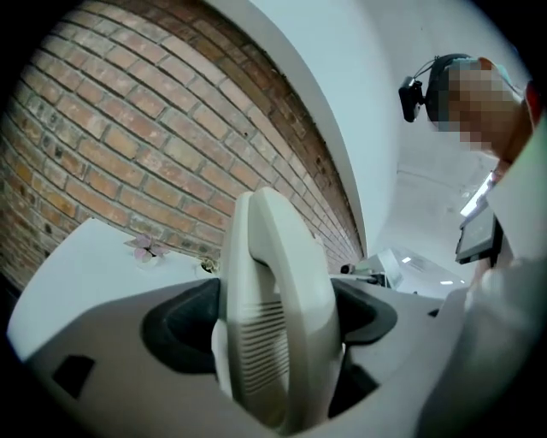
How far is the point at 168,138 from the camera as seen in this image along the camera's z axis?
0.792 feet

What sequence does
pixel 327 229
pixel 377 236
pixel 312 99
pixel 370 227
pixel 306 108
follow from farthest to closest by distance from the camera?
pixel 377 236 → pixel 370 227 → pixel 327 229 → pixel 306 108 → pixel 312 99

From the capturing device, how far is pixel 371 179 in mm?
770

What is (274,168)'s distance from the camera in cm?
46.1

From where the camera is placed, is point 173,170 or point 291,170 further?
point 291,170

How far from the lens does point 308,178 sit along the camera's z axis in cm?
58.8

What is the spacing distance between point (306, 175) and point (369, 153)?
0.461m

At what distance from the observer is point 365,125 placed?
495mm

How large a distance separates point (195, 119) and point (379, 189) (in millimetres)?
1459

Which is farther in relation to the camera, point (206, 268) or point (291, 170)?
point (291, 170)

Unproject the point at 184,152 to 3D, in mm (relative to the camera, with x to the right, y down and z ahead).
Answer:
(-236, -171, 278)

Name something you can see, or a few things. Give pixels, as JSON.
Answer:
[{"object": "telephone", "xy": [273, 316]}]

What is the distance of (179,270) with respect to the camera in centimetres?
29.5

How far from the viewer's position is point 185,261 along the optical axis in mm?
346

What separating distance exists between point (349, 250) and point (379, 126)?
4.692 ft

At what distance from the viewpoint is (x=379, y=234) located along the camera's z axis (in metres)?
2.493

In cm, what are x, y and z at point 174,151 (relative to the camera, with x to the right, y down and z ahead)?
(-25.6, -17.0, 26.3)

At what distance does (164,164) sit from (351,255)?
2.193m
